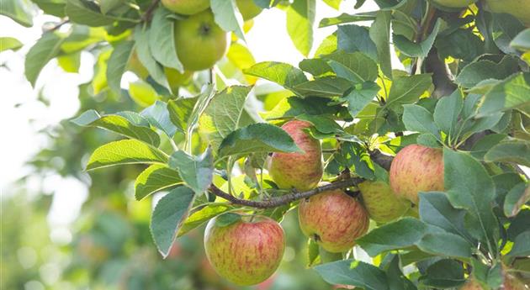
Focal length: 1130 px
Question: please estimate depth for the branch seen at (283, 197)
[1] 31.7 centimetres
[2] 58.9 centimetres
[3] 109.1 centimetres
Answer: 3

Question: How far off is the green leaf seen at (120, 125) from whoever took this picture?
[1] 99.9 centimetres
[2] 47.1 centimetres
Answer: 1

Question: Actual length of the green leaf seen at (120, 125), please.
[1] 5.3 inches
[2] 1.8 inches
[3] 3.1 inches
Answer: 3

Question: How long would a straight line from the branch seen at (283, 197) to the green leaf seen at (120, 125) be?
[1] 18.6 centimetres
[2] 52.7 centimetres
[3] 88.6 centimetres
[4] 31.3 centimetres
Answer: 1

